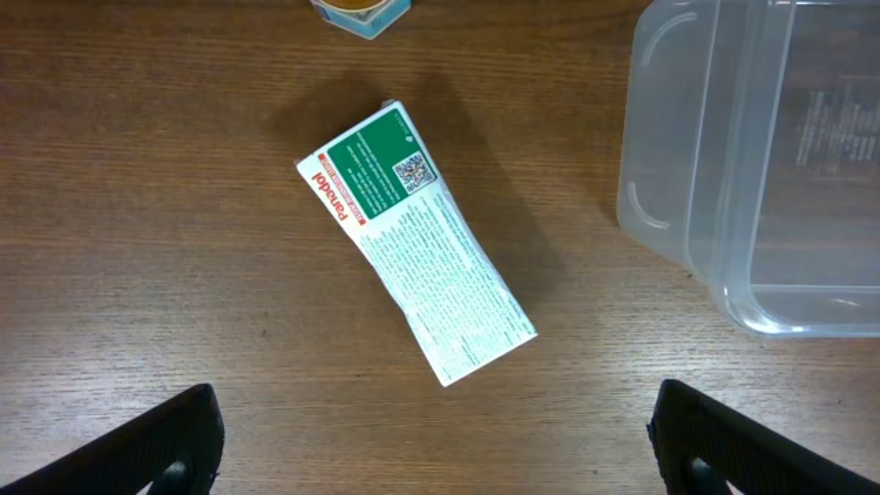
The approach-axis offset between the TCP and the green label at (380, 160) is 11 cm.
Relative to the end effector, the green label at (380, 160) falls on the left.
